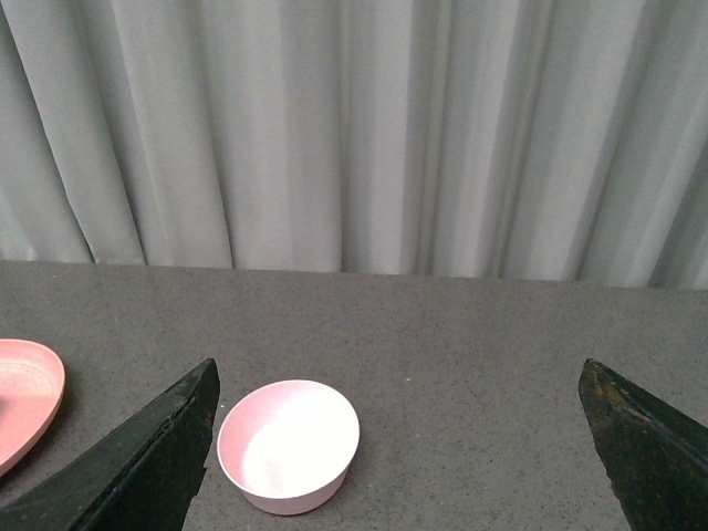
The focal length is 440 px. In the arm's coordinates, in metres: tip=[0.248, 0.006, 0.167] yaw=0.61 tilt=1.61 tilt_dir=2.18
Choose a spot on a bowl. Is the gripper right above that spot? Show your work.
Bowl: at (289, 446)
Spot straight below the gripper: below the picture
Error right in the picture ~ -0.075 m
Error up in the picture ~ 0.216 m
Picture right, in the arm's axes = (cos(yaw), sin(yaw)) = (cos(0.61), sin(0.61)) = (0.820, 0.573)
Picture up, in the arm's axes = (-sin(yaw), cos(yaw)) = (-0.573, 0.820)
Move = error right * picture right + error up * picture up = -0.075 * (0.820, 0.573) + 0.216 * (-0.573, 0.820) = (-0.185, 0.134) m
Goal = tip + move = (0.248, 0.006) + (-0.185, 0.134) = (0.063, 0.140) m
Length of the move = sqrt((-0.185)**2 + 0.134**2) = 0.228 m
Lined up (within 0.02 m)? 0.228 >= 0.02, so no
